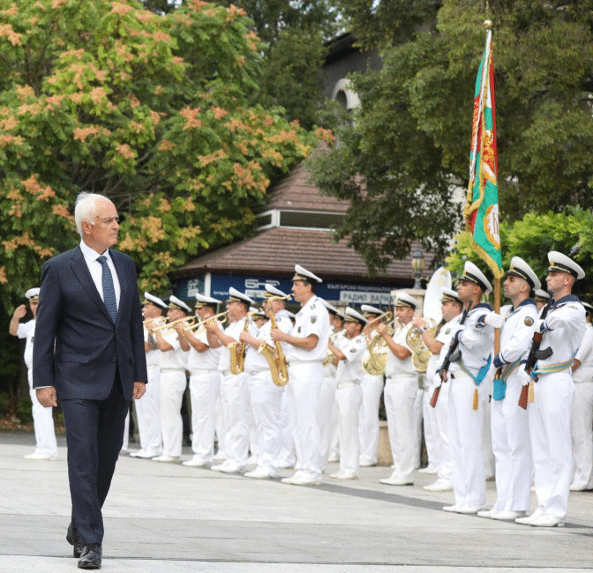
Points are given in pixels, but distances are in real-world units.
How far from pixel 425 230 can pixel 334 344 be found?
24.0 feet

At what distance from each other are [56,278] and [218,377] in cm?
1071

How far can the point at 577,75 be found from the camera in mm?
20219

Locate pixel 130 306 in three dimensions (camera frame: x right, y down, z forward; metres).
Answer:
(-0.97, 0.12, 8.02)

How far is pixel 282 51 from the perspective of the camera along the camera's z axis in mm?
40688

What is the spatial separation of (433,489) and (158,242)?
1481 cm

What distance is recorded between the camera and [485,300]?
17.5m

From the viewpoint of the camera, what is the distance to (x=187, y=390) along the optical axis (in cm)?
2631

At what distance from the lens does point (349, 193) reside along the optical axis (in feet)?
88.4

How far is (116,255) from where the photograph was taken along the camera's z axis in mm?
8117

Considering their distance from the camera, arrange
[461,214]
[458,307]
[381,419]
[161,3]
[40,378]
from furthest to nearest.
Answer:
1. [161,3]
2. [461,214]
3. [381,419]
4. [458,307]
5. [40,378]

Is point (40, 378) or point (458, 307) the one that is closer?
point (40, 378)

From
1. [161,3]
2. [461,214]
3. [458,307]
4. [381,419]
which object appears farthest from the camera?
[161,3]

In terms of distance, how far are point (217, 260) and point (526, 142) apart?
409 inches

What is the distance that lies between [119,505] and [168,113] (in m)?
19.6

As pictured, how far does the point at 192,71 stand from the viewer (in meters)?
32.2

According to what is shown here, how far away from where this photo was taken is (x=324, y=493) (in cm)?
1394

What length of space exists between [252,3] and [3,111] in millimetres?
18683

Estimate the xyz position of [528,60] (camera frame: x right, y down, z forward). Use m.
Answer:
(3.40, -3.33, 20.16)

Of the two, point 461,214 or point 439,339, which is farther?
point 461,214

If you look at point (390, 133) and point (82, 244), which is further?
point (390, 133)

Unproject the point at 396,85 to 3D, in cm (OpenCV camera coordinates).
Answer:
(170, -342, 2323)

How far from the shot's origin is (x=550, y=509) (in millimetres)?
11359
